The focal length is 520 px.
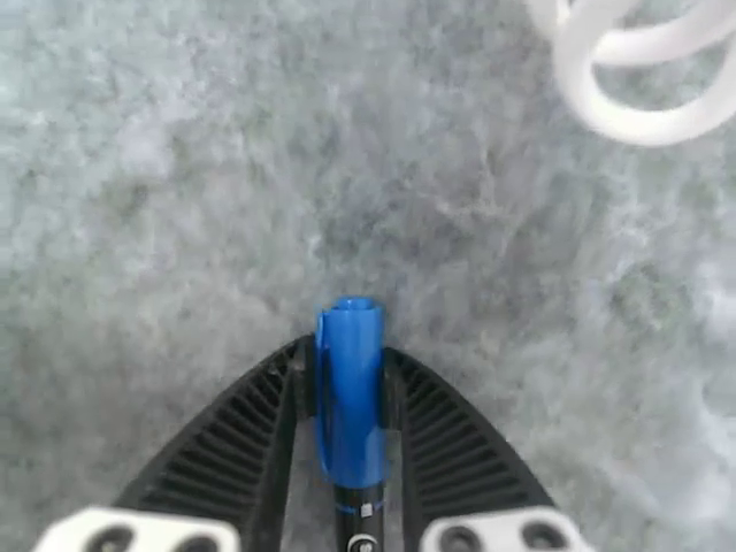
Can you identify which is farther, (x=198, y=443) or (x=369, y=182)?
(x=369, y=182)

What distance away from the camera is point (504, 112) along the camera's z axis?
0.408ft

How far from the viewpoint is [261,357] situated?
124 millimetres

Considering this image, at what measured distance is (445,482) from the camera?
3.50 inches

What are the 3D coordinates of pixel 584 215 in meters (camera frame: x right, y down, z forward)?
(0.051, -0.015, 0.128)

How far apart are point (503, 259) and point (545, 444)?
0.156 feet

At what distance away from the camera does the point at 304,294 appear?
0.12 meters

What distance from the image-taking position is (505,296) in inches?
5.02

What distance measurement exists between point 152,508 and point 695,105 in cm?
14.4

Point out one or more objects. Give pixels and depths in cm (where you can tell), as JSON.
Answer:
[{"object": "bench", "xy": [174, 173], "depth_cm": 12.0}, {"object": "white ring", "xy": [633, 69]}, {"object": "blue pen", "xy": [347, 392], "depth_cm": 11.5}]

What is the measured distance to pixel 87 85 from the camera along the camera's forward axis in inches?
4.62

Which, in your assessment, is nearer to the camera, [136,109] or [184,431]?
[184,431]

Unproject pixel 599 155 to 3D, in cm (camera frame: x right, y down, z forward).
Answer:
(5.4, -2.9, 12.7)

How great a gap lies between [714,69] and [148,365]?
0.15 m

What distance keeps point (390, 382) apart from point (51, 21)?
0.362 ft

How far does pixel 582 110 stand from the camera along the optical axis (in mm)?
125

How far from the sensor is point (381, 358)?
11.9cm
